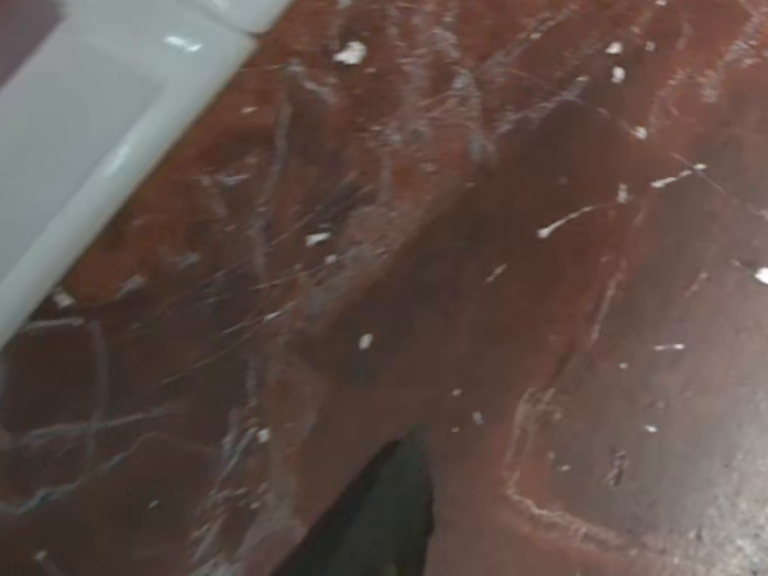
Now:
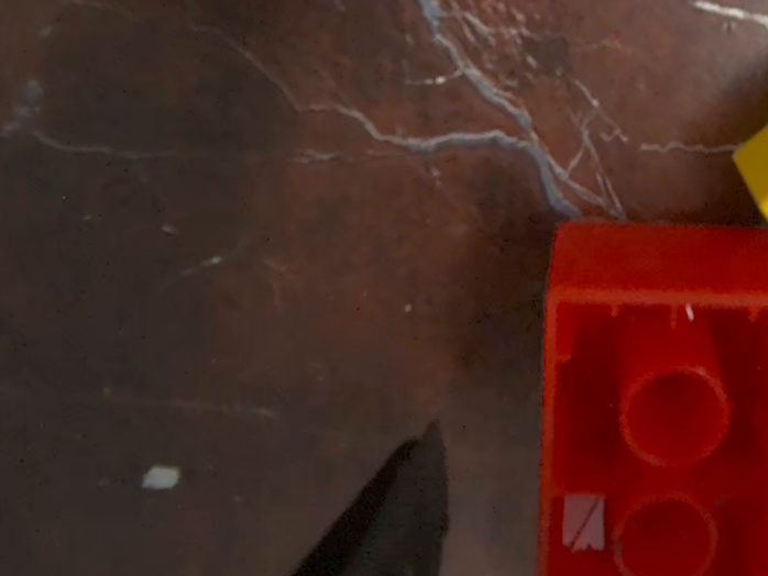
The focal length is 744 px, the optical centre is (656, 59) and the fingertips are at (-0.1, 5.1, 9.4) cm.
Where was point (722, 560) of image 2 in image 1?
out of view
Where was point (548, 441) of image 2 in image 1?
out of view
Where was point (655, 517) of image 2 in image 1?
out of view
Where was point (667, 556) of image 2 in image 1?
out of view
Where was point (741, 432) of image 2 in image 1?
out of view
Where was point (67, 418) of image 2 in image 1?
[738, 217]
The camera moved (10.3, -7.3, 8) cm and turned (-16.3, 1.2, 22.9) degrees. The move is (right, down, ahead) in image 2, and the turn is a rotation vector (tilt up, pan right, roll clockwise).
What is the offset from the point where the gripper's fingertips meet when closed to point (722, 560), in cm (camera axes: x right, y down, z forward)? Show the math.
Same point in image 1: out of view, so can't triangulate
Estimated depth ≈ 9.6 cm
Right of the camera ≈ 0.9 cm
Down from the camera ≈ 6.1 cm
Offset = (right, down, depth) - fingertips = (0.9, 6.1, 9.6) - (-0.1, 5.1, 9.4) = (1.0, 1.0, 0.2) cm
Would the fingertips close on that exact spot? yes
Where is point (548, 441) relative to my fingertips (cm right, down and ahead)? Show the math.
Same point in image 1: out of view, so can't triangulate
Estimated depth ≈ 8.7 cm
Right of the camera ≈ -1.3 cm
Down from the camera ≈ 4.2 cm
Offset = (right, down, depth) - fingertips = (-1.3, 4.2, 8.7) - (-0.1, 5.1, 9.4) = (-1.2, -0.9, -0.7) cm
Would the fingertips close on that exact spot? maybe
